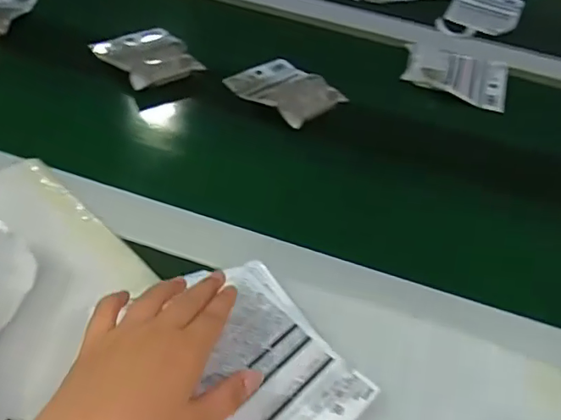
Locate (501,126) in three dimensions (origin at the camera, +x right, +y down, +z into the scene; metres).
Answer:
(0.292, -0.111, 0.702)

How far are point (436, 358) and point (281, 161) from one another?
433 mm

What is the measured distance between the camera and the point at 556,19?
2.614 ft

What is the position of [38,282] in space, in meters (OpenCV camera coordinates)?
(-0.189, 0.057, 0.413)

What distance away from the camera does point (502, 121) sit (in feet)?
2.30

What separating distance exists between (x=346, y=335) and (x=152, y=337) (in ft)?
0.57

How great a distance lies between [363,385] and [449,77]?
445 mm

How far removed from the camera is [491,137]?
708 mm

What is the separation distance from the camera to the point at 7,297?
39.5 cm

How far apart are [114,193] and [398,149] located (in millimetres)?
392

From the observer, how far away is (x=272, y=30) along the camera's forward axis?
746 mm

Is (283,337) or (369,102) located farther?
(369,102)

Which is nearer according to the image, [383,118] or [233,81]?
[233,81]

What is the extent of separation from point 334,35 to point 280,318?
473mm

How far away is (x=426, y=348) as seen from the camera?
0.42 meters

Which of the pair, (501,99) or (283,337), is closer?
(283,337)

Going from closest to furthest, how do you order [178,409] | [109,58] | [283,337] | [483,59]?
[178,409] < [283,337] < [109,58] < [483,59]

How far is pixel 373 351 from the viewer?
1.349ft

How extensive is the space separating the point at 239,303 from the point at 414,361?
5.62 inches

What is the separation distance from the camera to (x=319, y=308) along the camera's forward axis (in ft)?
1.43

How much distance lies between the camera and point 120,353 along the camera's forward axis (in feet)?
0.95

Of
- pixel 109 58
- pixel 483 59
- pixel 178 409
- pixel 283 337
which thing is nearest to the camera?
pixel 178 409

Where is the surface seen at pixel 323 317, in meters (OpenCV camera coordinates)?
(0.035, 0.087, 0.429)
